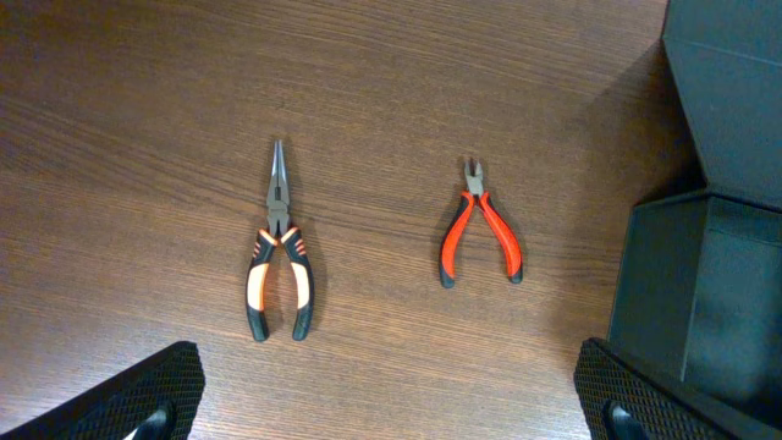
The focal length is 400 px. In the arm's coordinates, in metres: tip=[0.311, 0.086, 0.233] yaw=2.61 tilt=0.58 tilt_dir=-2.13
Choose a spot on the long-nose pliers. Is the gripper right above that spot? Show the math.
Long-nose pliers: pixel (281, 230)
Going straight down, the gripper lands at: (383, 295)
Error right in the picture: about -0.084 m
Error up in the picture: about 0.053 m
Picture right, in the arm's axes = (cos(yaw), sin(yaw)) = (cos(2.61), sin(2.61)) = (-0.862, 0.507)
Picture up, in the arm's axes = (-sin(yaw), cos(yaw)) = (-0.507, -0.862)
Move = error right * picture right + error up * picture up = -0.084 * (-0.862, 0.507) + 0.053 * (-0.507, -0.862) = (0.046, -0.088) m
Goal = tip + move = (0.311, 0.086) + (0.046, -0.088) = (0.357, -0.002) m
Distance to move = sqrt(0.046^2 + (-0.088)^2) = 0.099 m
Lined up (within 0.02 m)? 0.099 >= 0.02, so no
